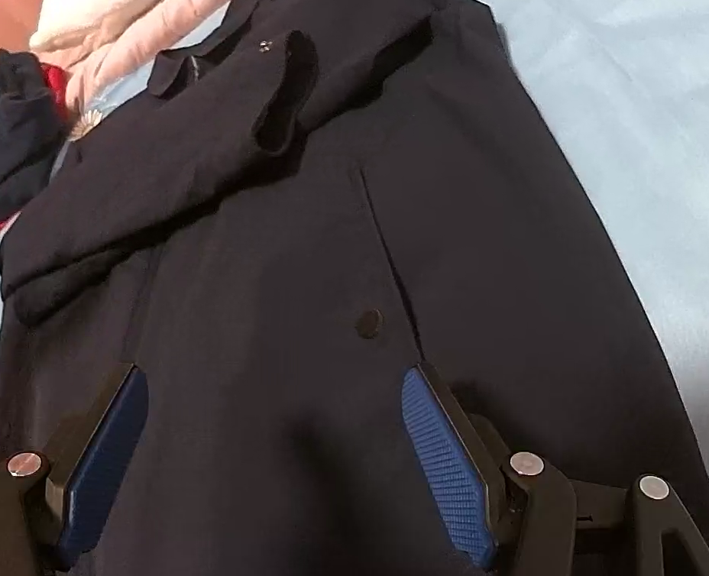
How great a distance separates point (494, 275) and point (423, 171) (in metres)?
0.061

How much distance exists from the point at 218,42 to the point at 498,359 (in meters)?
0.415

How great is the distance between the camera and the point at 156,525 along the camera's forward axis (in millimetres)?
152

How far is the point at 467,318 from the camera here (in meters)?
0.138

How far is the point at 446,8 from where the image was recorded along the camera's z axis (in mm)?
218

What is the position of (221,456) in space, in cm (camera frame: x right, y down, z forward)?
(-4.6, 6.1, 15.8)

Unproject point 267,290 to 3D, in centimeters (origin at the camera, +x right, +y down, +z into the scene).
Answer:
(-3.6, 0.1, 19.5)

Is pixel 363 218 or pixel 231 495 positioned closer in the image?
pixel 231 495

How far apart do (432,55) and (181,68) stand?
0.314 m

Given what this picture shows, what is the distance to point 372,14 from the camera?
24.6 cm

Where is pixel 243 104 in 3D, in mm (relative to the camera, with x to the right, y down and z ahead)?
(-64, -109, 261)

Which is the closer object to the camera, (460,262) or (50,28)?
(460,262)

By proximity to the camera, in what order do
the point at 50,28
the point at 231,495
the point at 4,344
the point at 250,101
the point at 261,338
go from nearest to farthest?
the point at 231,495 < the point at 261,338 < the point at 250,101 < the point at 4,344 < the point at 50,28

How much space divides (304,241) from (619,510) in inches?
6.26

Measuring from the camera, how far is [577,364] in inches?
4.44

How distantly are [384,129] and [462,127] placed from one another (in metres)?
0.046

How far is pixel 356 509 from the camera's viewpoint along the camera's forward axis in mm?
127

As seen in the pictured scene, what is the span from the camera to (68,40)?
0.605 metres

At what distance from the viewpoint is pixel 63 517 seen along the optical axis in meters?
0.062

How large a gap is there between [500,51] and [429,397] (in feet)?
0.522

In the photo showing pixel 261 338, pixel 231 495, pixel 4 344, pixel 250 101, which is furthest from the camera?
pixel 4 344

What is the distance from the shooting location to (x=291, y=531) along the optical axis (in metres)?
0.131

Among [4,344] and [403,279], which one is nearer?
[403,279]
